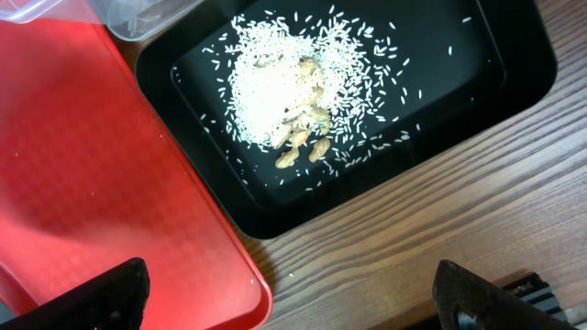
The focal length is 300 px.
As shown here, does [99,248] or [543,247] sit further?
[99,248]

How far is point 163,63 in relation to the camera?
0.253 metres

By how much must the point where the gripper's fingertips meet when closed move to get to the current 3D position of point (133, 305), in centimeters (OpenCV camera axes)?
(-4.6, 0.7, -0.8)

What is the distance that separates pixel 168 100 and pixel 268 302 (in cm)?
22.9

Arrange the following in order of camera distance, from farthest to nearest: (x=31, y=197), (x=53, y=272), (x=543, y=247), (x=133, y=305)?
(x=53, y=272)
(x=31, y=197)
(x=543, y=247)
(x=133, y=305)

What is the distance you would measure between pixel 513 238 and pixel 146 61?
14.54 inches

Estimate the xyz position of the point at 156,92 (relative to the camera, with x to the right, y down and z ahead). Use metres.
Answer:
(-0.112, -0.060, 0.247)

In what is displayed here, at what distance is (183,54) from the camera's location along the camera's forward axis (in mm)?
259

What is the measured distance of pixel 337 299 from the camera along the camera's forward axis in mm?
326

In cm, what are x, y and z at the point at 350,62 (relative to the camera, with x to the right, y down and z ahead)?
(5.1, -8.5, 25.0)

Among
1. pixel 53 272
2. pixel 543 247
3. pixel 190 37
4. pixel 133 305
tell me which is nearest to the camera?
pixel 133 305

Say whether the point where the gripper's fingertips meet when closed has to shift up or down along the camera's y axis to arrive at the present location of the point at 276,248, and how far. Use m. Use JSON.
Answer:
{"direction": "down", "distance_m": 0.054}

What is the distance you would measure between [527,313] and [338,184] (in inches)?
8.63

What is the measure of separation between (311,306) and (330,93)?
0.233 metres

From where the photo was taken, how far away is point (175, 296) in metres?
0.341

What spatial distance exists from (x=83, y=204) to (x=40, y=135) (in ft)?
0.266

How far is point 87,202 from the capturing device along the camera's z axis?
0.314 m

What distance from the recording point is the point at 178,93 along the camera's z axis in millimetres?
270

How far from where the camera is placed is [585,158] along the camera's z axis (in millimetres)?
259

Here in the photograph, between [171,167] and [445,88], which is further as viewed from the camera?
[171,167]

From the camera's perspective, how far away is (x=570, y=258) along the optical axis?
0.288 meters

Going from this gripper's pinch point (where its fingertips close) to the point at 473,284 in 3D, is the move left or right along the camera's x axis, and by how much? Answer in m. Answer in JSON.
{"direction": "right", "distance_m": 0.047}

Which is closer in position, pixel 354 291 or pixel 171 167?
pixel 171 167

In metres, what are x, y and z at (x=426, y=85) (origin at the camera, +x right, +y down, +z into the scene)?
(0.115, -0.067, 0.251)

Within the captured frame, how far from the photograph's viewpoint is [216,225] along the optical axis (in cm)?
30.9

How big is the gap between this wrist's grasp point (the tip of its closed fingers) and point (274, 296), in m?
0.263

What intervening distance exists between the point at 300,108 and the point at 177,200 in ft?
0.519
